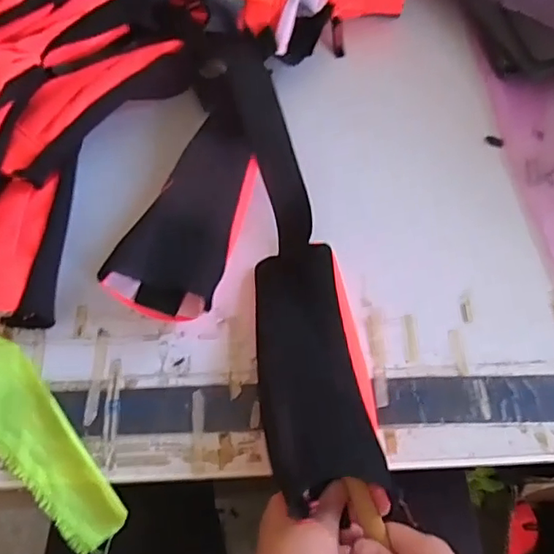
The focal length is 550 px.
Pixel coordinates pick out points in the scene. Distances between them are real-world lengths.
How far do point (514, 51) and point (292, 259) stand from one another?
1.105 ft

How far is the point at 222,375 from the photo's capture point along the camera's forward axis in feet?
1.535

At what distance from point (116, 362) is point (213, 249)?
5.03 inches

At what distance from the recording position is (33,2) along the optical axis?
496 mm

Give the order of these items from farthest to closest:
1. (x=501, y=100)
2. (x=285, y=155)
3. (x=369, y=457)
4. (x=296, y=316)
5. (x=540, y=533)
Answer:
(x=540, y=533), (x=501, y=100), (x=285, y=155), (x=296, y=316), (x=369, y=457)

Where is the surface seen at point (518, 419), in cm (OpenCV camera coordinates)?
(19.9, 11.8, 45.2)

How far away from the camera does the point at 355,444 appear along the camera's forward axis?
41.7cm

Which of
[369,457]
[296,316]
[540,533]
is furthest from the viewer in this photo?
[540,533]

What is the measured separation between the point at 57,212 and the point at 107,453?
213 millimetres

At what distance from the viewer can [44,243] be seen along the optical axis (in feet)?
1.542

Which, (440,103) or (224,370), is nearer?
(224,370)

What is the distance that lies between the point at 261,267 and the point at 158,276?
94 millimetres

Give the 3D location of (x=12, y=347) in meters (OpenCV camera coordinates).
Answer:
(-0.224, 0.060, 0.465)

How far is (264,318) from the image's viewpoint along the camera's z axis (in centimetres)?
46.7

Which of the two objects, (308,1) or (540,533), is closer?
(308,1)

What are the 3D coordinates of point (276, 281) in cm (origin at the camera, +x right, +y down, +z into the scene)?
(0.0, 0.4, 48.5)

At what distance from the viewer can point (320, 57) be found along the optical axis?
0.627m

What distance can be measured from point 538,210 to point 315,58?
0.295m

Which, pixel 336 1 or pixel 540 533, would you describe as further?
pixel 540 533

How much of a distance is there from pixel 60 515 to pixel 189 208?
10.47 inches

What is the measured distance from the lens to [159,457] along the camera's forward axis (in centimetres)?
44.2

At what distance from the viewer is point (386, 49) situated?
625mm

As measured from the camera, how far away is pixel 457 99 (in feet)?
1.957
